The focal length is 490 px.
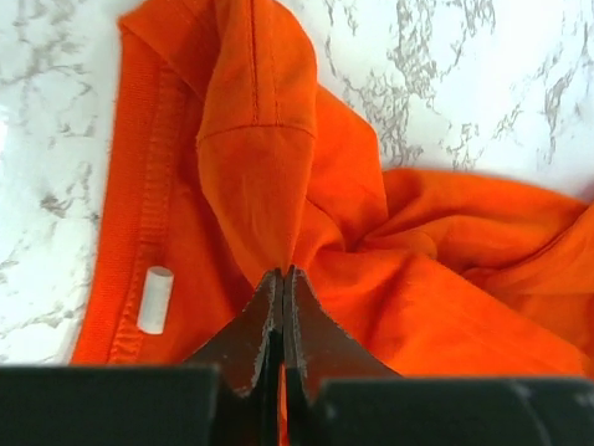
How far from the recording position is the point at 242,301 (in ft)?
0.692

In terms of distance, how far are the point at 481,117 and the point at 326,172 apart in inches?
4.35

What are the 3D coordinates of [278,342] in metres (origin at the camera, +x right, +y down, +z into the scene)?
(-0.004, 0.023, 0.094)

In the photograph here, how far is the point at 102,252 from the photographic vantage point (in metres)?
0.196

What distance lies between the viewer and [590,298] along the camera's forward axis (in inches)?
12.52

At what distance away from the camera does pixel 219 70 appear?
181mm

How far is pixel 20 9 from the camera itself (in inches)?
6.76

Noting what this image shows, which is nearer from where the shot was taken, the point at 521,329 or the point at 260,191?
the point at 260,191

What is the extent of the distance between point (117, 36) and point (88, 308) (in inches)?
4.30

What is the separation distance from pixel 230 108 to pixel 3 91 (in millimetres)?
83

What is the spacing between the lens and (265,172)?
0.173m

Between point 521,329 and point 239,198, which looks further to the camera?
point 521,329

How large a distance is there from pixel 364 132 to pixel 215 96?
6.6 centimetres

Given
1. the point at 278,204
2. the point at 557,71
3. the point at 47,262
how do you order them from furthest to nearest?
the point at 557,71, the point at 47,262, the point at 278,204

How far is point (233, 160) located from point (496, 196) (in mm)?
154

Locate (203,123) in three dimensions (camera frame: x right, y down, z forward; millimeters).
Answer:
(-35, -37, 183)

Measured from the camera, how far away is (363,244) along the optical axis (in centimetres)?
22.1

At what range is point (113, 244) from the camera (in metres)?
0.197

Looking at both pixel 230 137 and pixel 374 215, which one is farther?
pixel 374 215

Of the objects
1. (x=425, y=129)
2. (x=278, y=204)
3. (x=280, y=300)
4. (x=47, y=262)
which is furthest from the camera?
(x=425, y=129)

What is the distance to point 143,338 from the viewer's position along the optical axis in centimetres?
20.3

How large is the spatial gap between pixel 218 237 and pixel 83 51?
0.089m

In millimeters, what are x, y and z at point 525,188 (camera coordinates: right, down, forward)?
(127, -19, 271)
